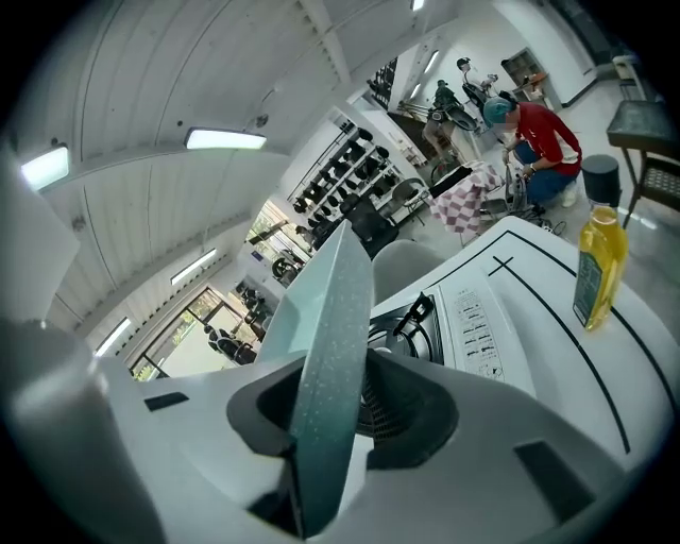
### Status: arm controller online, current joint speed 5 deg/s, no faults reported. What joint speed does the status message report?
5 deg/s

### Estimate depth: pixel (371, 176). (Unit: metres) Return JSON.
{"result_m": 2.67}

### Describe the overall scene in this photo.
A wide fisheye view shows a gripper holding a pale teal object over a white table marked with black lines. Behind it is a large room with a white ceiling, strip lights and racks of dark items. A few people are working in the background.

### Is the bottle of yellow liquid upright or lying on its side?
The bottle is standing upright.

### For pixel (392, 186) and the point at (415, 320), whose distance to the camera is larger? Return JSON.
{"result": "pixel (392, 186)"}

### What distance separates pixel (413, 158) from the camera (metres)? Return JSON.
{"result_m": 4.28}

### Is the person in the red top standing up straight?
No, that person is bent down low near the floor.

